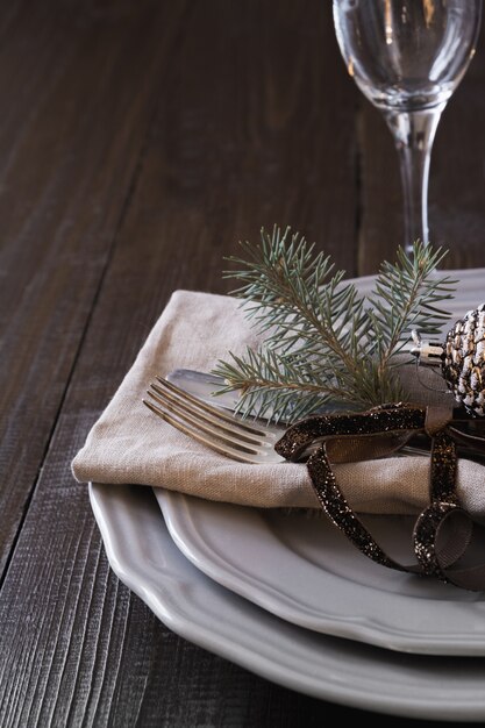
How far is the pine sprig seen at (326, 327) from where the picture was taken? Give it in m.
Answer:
Its depth is about 0.677 m.
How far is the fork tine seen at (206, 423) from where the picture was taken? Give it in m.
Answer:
Its depth is about 0.667 m.
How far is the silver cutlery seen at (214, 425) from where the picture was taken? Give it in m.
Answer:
Its depth is about 0.666 m.
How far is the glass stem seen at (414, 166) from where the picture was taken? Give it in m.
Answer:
Its depth is about 0.872 m.
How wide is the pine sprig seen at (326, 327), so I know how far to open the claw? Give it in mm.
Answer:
Around 104 mm, I'd say.
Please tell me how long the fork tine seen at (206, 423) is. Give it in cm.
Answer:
I'd guess 5.2 cm.
